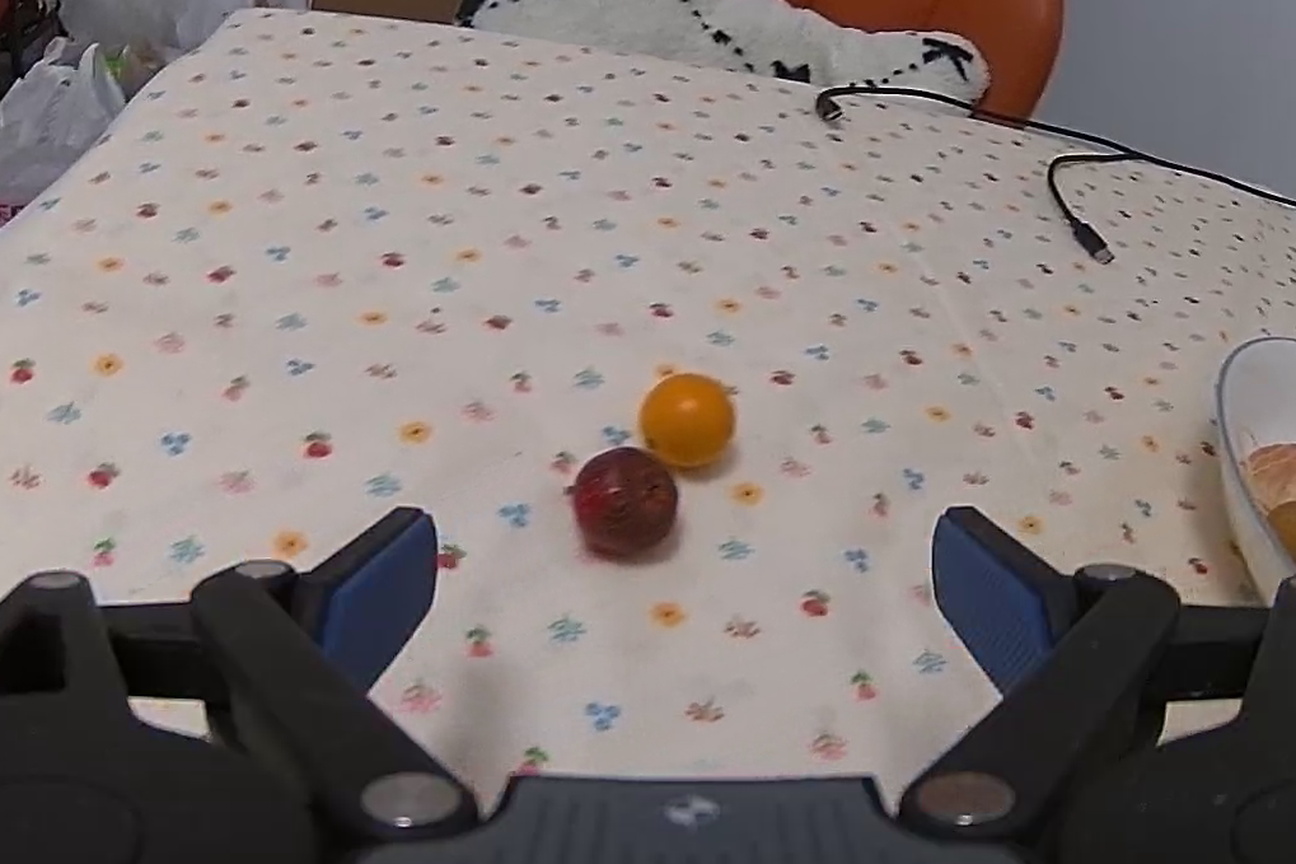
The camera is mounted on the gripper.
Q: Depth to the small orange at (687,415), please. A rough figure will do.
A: That's 25cm.
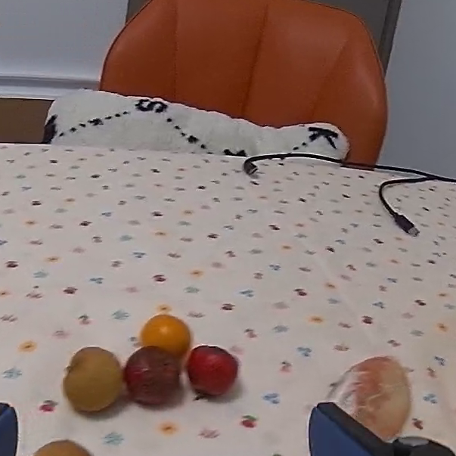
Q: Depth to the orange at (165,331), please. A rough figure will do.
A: That's 26cm.
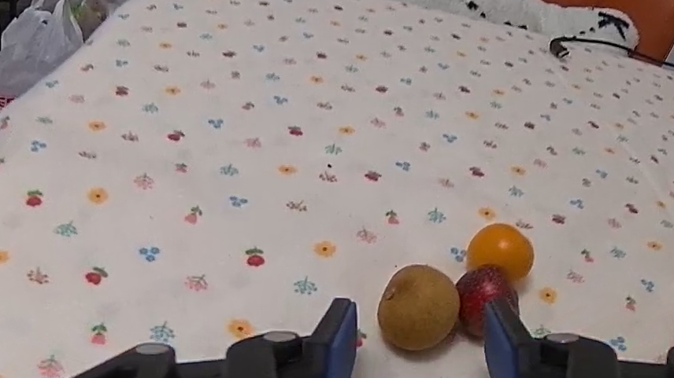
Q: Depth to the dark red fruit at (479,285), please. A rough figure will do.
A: That's 19cm.
